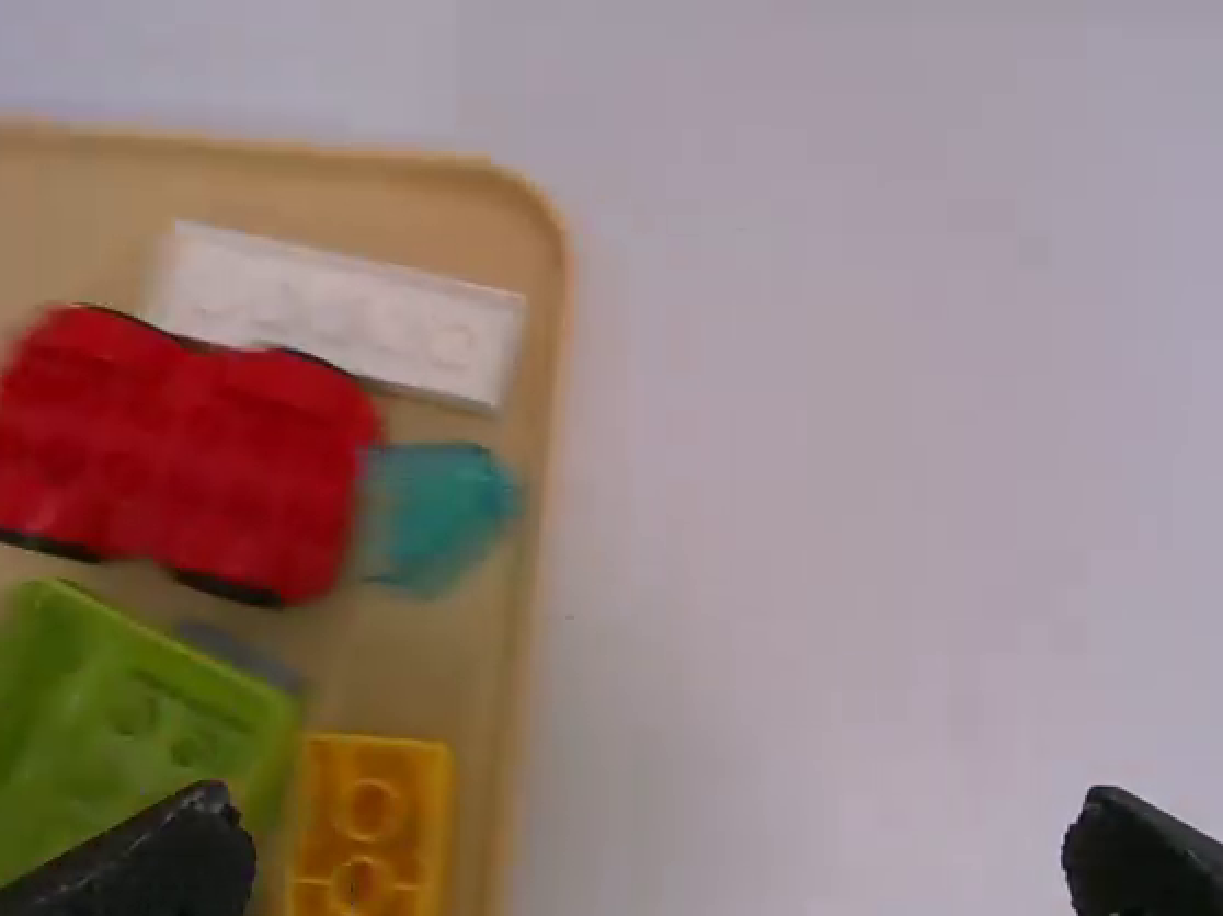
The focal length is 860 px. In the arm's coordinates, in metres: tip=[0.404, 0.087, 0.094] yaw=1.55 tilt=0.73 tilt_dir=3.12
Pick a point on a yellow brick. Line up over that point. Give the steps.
Yellow brick: pixel (362, 888)
Where the gripper would land: (650, 795)
Gap right in the image ≈ -0.063 m
Gap up in the image ≈ -0.018 m
Image right, in the arm's axes = (cos(yaw), sin(yaw)) = (cos(1.55), sin(1.55)) = (0.021, 1.000)
Image up, in the arm's axes = (-sin(yaw), cos(yaw)) = (-1.000, 0.021)
Move = gap right × image right + gap up × image up = -0.063 × (0.021, 1.000) + (-0.018) × (-1.000, 0.021) = (0.017, -0.063) m
Target = tip + move = (0.404, 0.087) + (0.017, -0.063) = (0.421, 0.024) m
Length of the move = √(0.017² + (-0.063)²) = 0.065 m
Lined up already (within 0.02 m)? 0.065 ≥ 0.02, so no
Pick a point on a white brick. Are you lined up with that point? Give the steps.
White brick: pixel (338, 312)
Where the gripper would land: (650, 795)
Gap right in the image ≈ -0.082 m
Gap up in the image ≈ 0.121 m
Image right, in the arm's axes = (cos(yaw), sin(yaw)) = (cos(1.55), sin(1.55)) = (0.021, 1.000)
Image up, in the arm's axes = (-sin(yaw), cos(yaw)) = (-1.000, 0.021)
Move = gap right × image right + gap up × image up = -0.082 × (0.021, 1.000) + 0.121 × (-1.000, 0.021) = (-0.123, -0.079) m
Target = tip + move = (0.404, 0.087) + (-0.123, -0.079) = (0.281, 0.008) m
Length of the move = √((-0.123)² + (-0.079)²) = 0.146 m
Lined up (within 0.02 m)? 0.146 ≥ 0.02, so no
